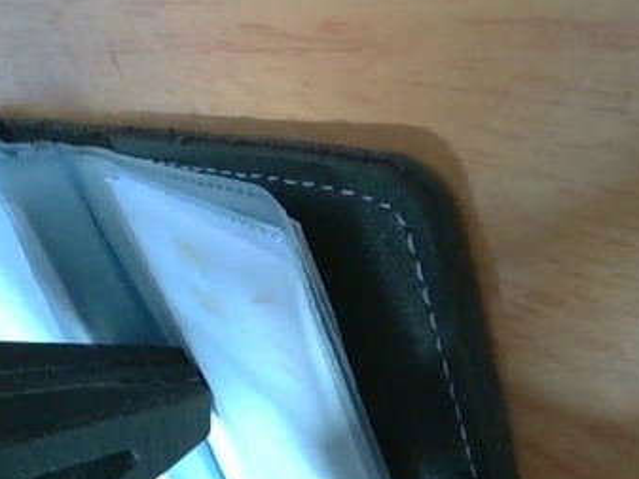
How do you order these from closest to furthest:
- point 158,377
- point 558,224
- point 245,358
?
1. point 558,224
2. point 245,358
3. point 158,377

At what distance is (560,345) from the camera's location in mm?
66

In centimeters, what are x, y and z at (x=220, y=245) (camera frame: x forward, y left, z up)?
(9.0, 1.2, -0.1)

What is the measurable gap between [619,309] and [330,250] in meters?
0.030

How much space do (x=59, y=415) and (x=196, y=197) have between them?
0.131ft

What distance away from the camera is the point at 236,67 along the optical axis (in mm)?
81

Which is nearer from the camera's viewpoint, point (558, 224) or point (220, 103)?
point (558, 224)

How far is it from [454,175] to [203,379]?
2.94 inches

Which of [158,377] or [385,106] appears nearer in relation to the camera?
[385,106]

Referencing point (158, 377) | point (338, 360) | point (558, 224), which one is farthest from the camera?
point (158, 377)

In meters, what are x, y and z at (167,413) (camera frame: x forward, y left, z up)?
(0.120, 0.025, -0.028)

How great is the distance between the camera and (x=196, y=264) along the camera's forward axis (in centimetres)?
9.9

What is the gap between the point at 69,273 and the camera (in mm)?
129

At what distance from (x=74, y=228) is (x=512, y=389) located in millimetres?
82

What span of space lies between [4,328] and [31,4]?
7.9cm

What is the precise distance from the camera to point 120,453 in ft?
0.409

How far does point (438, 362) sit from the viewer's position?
74mm

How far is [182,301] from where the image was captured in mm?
112

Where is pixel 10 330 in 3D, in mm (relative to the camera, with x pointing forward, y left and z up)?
(159, 66, -19)

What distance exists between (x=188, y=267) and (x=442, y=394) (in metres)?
0.042

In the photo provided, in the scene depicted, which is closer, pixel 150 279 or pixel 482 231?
pixel 482 231

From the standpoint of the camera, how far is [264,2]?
0.237 ft

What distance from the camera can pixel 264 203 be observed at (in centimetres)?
8.1
